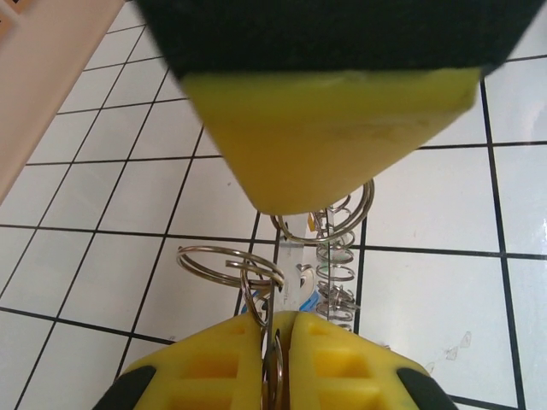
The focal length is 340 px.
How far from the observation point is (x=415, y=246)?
26.7 centimetres

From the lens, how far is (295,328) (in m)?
0.081

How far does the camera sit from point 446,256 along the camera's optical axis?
256 mm

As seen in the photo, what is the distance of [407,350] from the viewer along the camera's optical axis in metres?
0.235

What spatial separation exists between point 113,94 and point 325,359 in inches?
22.01

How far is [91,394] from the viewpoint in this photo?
0.294 metres

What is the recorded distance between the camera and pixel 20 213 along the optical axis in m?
0.451

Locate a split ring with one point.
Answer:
(226, 260)

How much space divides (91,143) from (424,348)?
1.562 feet

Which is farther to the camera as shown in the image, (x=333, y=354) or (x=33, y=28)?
(x=33, y=28)

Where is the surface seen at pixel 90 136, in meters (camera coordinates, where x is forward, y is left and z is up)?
(0.486, 0.263, 0.102)

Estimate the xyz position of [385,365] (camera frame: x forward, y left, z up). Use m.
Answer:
(0.064, -0.022, -0.030)

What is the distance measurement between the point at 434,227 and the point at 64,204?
1.406ft

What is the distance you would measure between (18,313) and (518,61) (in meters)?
0.574

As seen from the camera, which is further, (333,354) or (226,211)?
(226,211)

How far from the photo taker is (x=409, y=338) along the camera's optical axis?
0.238 m

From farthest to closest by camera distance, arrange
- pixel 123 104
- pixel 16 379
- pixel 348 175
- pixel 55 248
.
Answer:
pixel 123 104, pixel 55 248, pixel 16 379, pixel 348 175

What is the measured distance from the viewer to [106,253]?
36.8 centimetres
